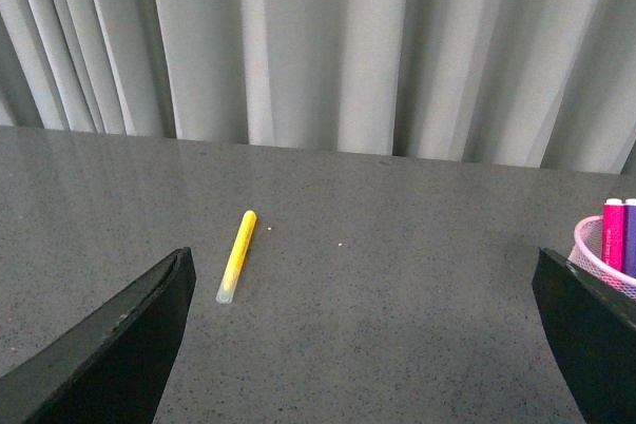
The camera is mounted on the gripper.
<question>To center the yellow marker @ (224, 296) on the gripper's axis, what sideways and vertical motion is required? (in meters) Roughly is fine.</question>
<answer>Left: 0.10 metres, down: 0.24 metres</answer>
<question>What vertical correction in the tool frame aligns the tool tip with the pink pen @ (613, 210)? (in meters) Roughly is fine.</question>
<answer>Down: 0.14 metres</answer>
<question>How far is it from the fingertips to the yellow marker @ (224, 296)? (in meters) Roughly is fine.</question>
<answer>Roughly 0.34 metres</answer>
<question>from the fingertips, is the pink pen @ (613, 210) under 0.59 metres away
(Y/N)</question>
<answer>Y</answer>
